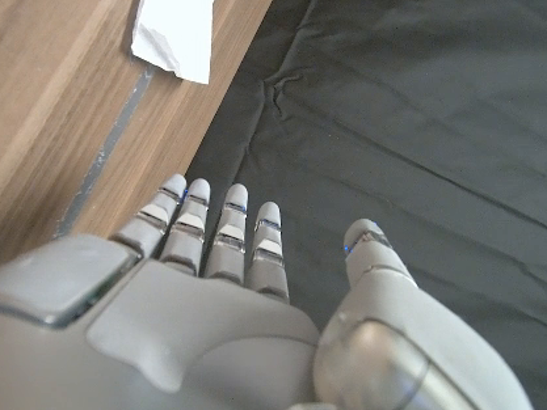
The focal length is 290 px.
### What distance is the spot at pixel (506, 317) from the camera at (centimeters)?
58.3

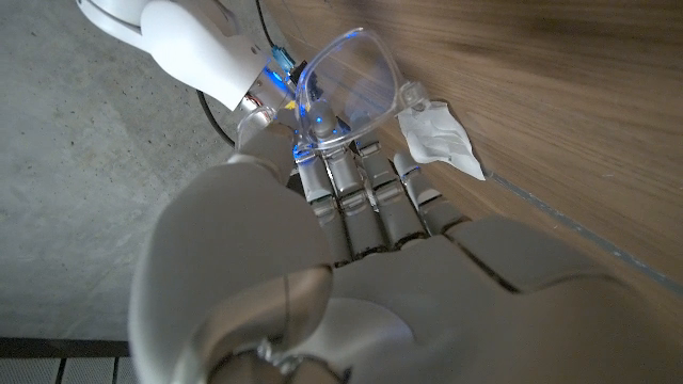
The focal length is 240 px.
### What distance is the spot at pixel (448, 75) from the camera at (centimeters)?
29.8

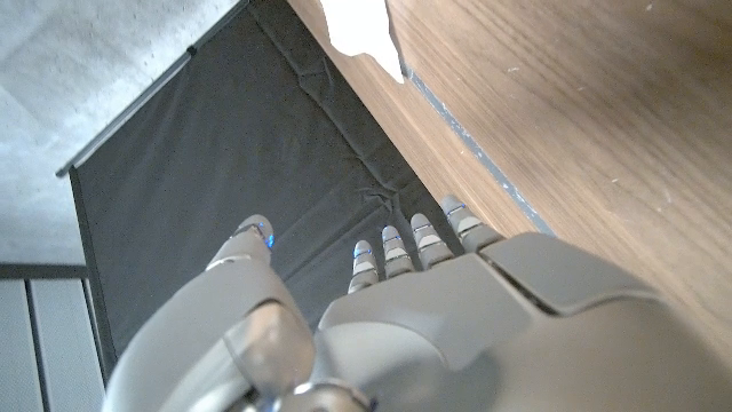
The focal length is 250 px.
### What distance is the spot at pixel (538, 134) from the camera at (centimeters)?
17.3

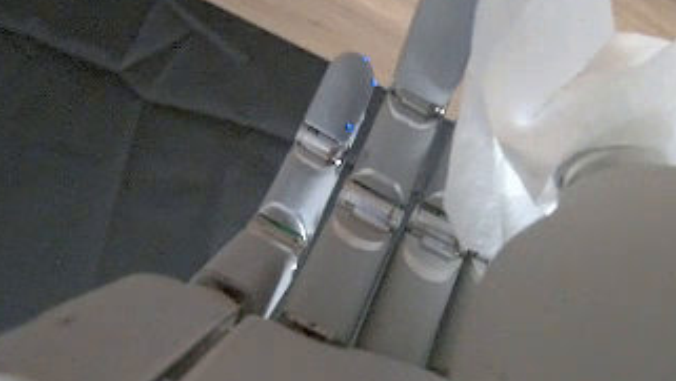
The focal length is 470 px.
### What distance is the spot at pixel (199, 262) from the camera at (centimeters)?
50.1

